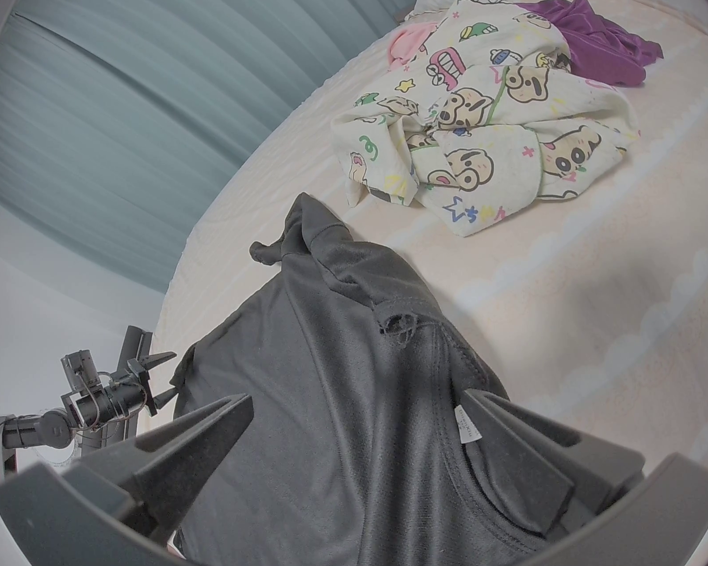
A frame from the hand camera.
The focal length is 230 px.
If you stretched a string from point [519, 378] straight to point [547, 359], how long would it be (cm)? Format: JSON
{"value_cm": 1.8}
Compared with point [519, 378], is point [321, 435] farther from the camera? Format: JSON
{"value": true}
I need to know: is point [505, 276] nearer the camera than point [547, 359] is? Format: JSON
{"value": false}
